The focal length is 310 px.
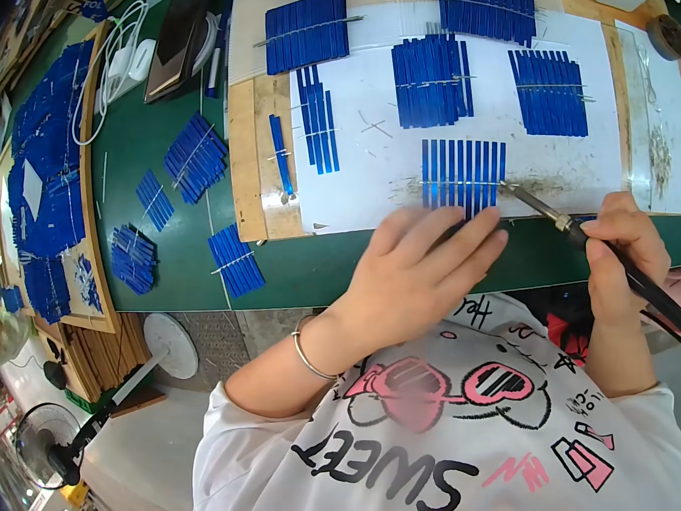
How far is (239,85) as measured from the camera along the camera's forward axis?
24.8 centimetres

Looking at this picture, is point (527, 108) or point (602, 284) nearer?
point (602, 284)

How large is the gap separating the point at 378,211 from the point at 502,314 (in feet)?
0.761

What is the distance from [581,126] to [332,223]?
0.235m

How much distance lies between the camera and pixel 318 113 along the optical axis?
23.8 centimetres

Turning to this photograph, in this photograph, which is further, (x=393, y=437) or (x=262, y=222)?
(x=262, y=222)

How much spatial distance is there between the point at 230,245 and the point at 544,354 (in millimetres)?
358

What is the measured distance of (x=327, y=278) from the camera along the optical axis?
11.66 inches

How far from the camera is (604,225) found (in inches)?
5.57

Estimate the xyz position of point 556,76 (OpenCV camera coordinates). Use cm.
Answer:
(17.2, -15.7, 18.2)

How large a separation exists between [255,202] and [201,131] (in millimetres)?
112

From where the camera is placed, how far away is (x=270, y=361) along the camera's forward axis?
10.94 inches

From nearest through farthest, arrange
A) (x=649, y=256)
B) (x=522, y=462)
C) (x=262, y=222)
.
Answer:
(x=649, y=256) → (x=522, y=462) → (x=262, y=222)

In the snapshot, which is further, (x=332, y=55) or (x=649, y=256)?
(x=332, y=55)

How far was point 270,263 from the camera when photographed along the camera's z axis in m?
0.312

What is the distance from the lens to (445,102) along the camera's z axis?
8.30 inches

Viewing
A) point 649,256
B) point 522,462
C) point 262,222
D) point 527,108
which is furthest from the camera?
point 262,222

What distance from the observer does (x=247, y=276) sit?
1.052 ft

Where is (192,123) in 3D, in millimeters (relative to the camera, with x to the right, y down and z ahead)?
(-169, -139, 291)

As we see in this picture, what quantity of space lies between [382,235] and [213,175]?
0.645ft

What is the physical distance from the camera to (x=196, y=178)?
304mm

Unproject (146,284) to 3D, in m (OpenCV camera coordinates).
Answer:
(-0.259, 0.035, 0.350)

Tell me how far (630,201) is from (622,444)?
0.197 metres
